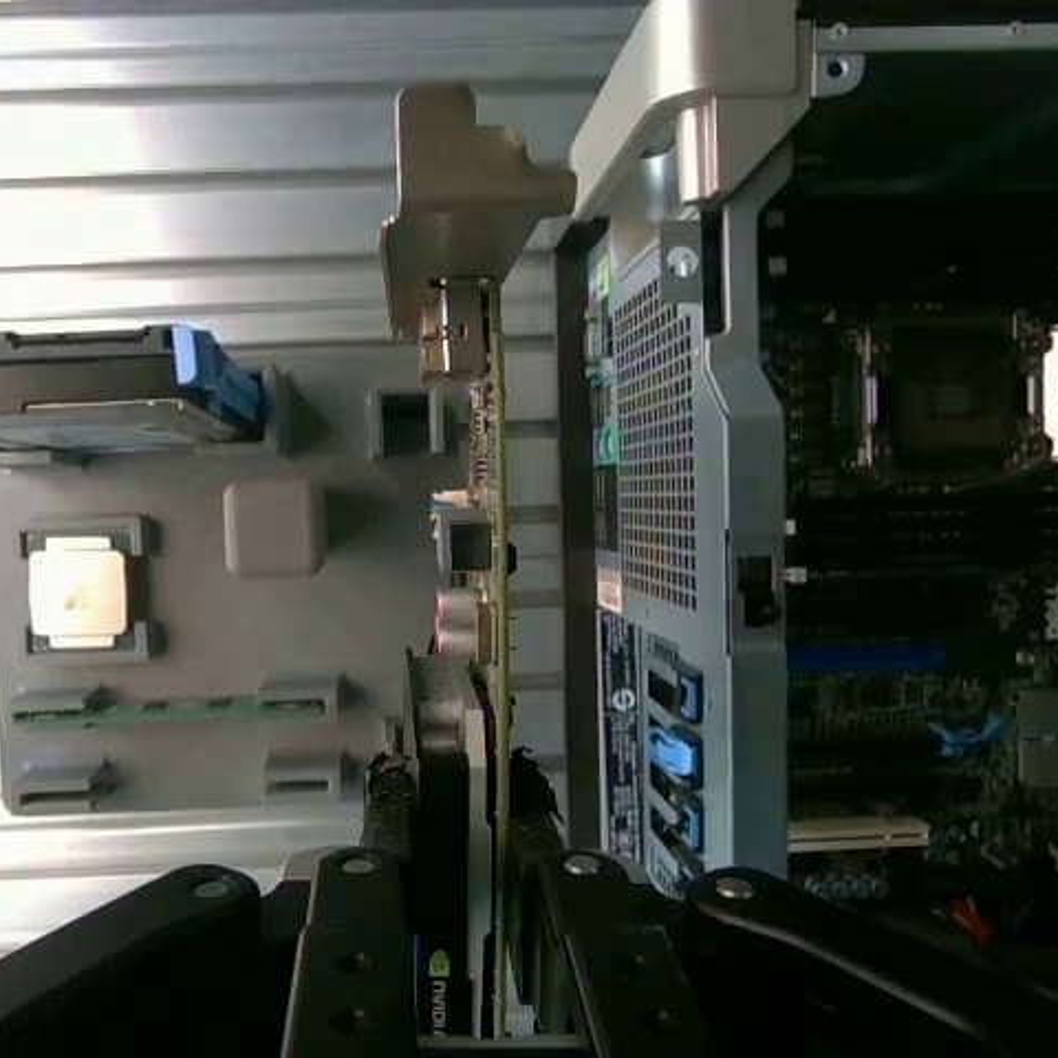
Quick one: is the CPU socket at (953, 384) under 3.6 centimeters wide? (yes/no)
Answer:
no
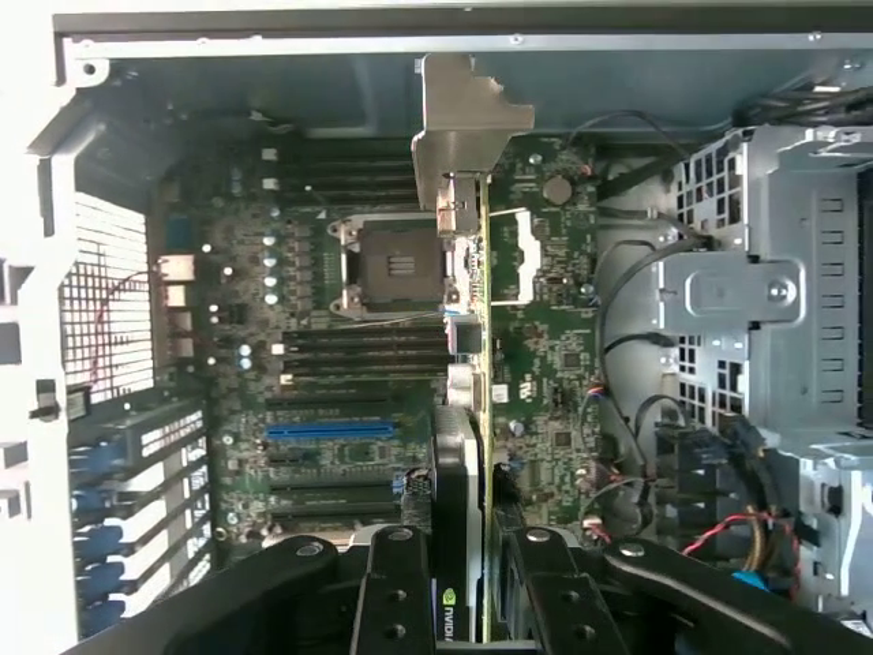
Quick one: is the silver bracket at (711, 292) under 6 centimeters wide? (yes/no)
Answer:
yes
